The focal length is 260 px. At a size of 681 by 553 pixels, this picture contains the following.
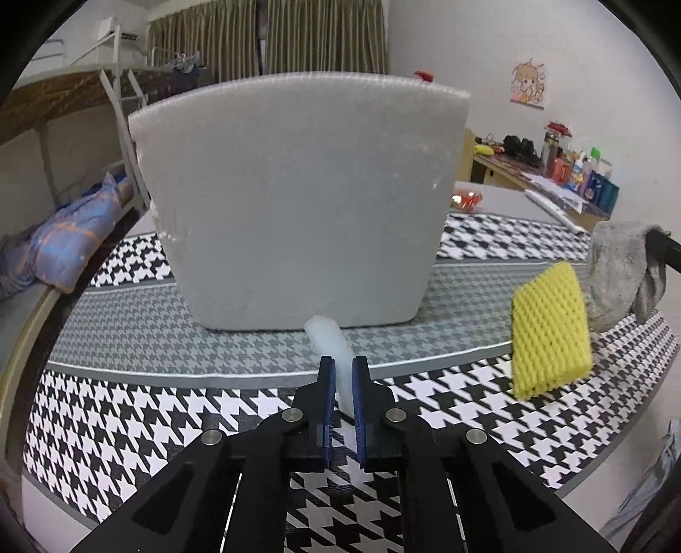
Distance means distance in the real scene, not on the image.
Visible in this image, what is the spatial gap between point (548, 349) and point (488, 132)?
190.2cm

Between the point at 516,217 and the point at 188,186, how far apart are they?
1.582 feet

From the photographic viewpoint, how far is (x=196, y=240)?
12.7 centimetres

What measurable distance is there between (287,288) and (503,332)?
0.576ft

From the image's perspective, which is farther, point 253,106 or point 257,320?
point 257,320

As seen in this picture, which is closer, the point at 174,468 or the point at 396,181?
the point at 174,468

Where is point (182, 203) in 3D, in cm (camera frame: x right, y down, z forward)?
(-8.2, -4.8, 11.1)

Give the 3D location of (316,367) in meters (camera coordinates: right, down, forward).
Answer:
(-0.017, 0.047, 0.168)

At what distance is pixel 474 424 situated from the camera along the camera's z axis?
13.5cm

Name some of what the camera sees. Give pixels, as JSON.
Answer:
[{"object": "houndstooth worktop", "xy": [127, 425]}]

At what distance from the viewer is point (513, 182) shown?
0.711 metres

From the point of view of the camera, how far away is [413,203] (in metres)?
0.127

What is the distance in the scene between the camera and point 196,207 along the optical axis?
0.114 m

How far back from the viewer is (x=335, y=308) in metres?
0.174

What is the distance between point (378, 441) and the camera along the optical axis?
7.1cm

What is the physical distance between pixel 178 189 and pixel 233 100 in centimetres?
5.2

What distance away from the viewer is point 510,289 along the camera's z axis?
0.232m

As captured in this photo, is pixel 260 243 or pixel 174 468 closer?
pixel 174 468
